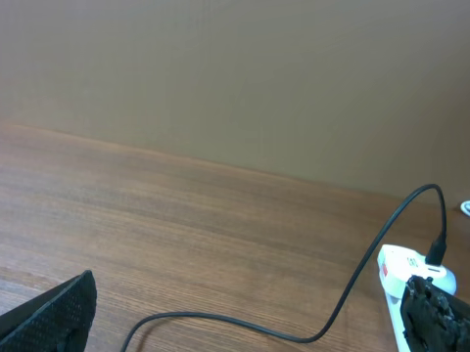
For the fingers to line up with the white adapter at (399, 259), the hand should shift 16 cm right.
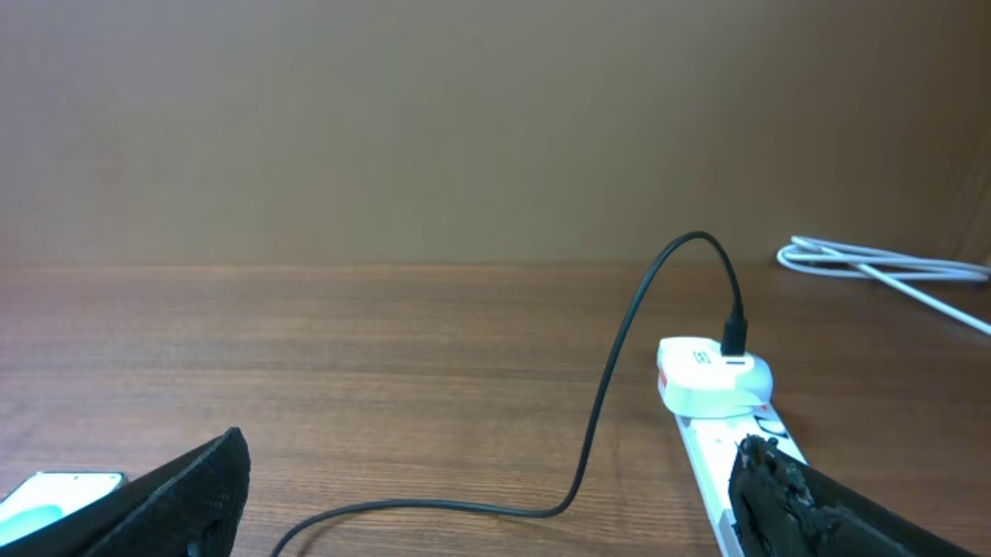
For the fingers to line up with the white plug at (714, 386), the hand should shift 14 cm right.
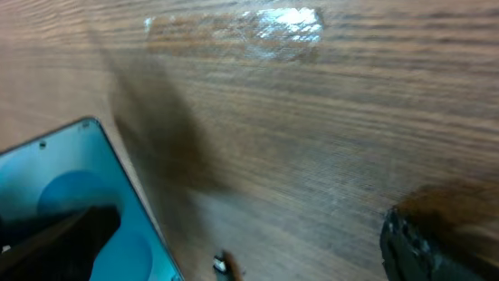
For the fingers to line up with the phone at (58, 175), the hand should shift 9 cm left.
